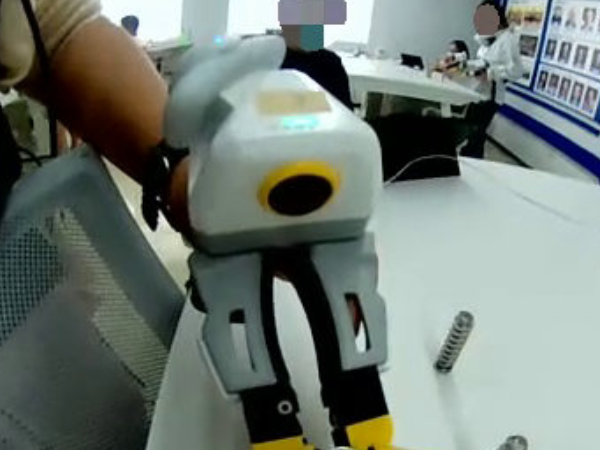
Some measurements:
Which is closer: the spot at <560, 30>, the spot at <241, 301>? the spot at <241, 301>
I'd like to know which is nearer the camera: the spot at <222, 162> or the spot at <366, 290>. the spot at <222, 162>
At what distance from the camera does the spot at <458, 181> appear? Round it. 62 cm
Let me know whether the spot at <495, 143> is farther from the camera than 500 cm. no
